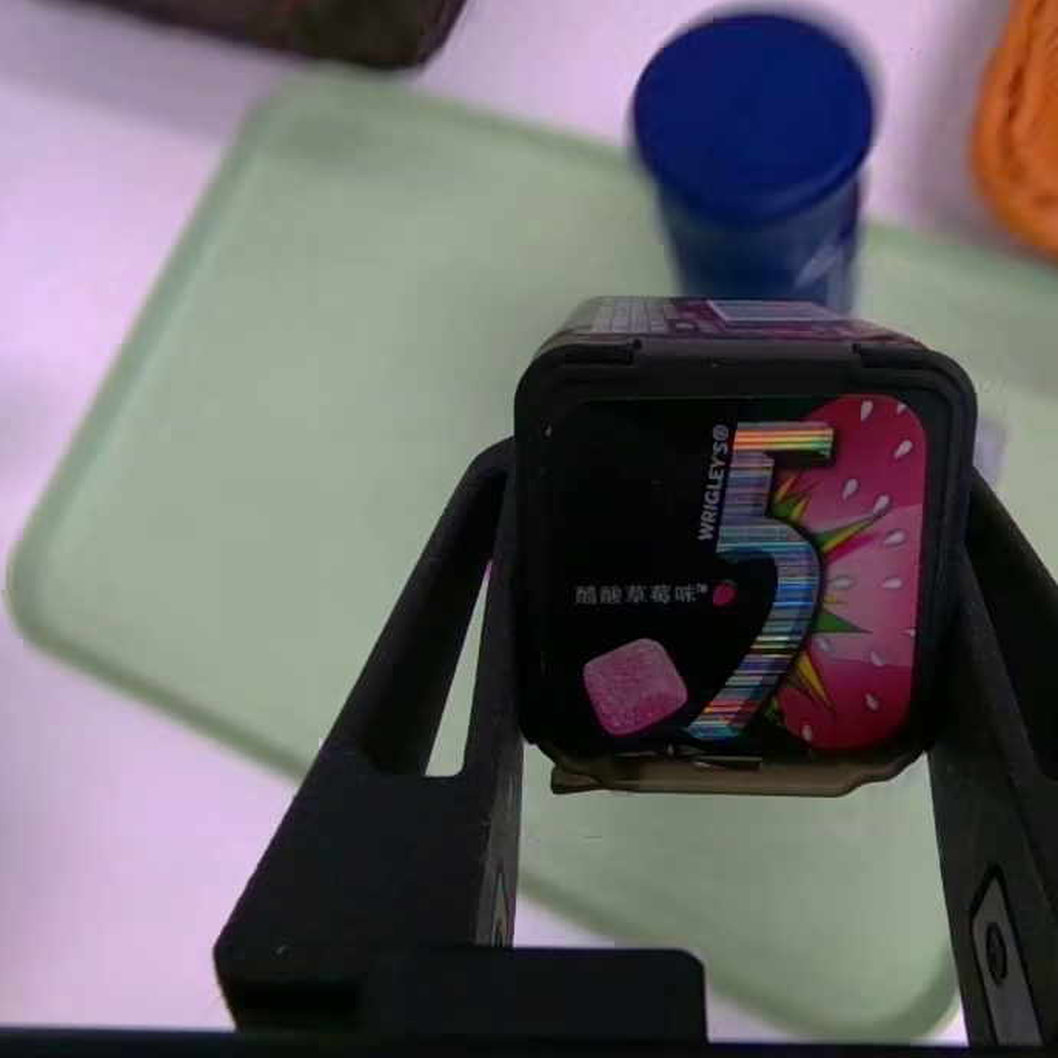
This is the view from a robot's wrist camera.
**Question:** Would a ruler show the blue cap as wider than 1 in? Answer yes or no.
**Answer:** Yes.

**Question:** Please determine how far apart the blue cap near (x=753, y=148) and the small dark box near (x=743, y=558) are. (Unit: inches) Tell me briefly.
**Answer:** Looks like 4.7 in.

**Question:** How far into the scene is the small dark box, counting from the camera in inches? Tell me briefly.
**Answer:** About 4.0 in from the camera.

